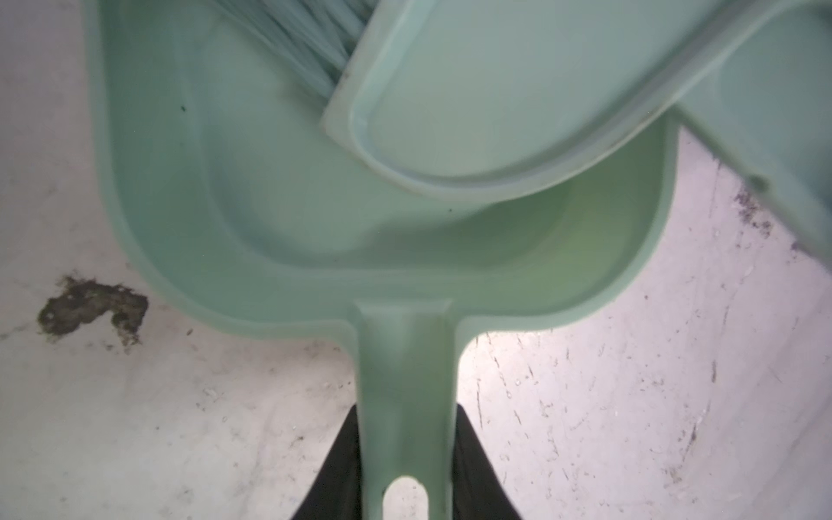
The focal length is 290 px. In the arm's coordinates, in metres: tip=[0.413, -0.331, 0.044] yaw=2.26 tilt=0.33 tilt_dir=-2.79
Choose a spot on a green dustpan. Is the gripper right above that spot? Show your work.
Green dustpan: pixel (315, 215)
Going straight down, the gripper lands at: (406, 425)
Gap right in the image ≈ -0.028 m
Gap up in the image ≈ 0.062 m
Image right, in the arm's axes = (cos(yaw), sin(yaw)) = (cos(2.26), sin(2.26)) = (-0.636, 0.772)
Image up, in the arm's axes = (-sin(yaw), cos(yaw)) = (-0.772, -0.636)
Move = gap right × image right + gap up × image up = -0.028 × (-0.636, 0.772) + 0.062 × (-0.772, -0.636) = (-0.030, -0.061) m
Goal = tip + move = (0.413, -0.331) + (-0.030, -0.061) = (0.383, -0.392) m
Length of the move = √((-0.030)² + (-0.061)²) = 0.068 m
Lined up (within 0.02 m)? 0.068 ≥ 0.02, so no
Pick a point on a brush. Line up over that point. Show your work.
Brush: pixel (495, 90)
Going straight down, the gripper lands at: (406, 425)
Gap right in the image ≈ 0.018 m
Gap up in the image ≈ 0.088 m
Image right, in the arm's axes = (cos(yaw), sin(yaw)) = (cos(2.26), sin(2.26)) = (-0.636, 0.772)
Image up, in the arm's axes = (-sin(yaw), cos(yaw)) = (-0.772, -0.636)
Move = gap right × image right + gap up × image up = 0.018 × (-0.636, 0.772) + 0.088 × (-0.772, -0.636) = (-0.079, -0.042) m
Goal = tip + move = (0.413, -0.331) + (-0.079, -0.042) = (0.334, -0.373) m
Length of the move = √((-0.079)² + (-0.042)²) = 0.089 m
Lined up already (within 0.02 m)? 0.089 ≥ 0.02, so no
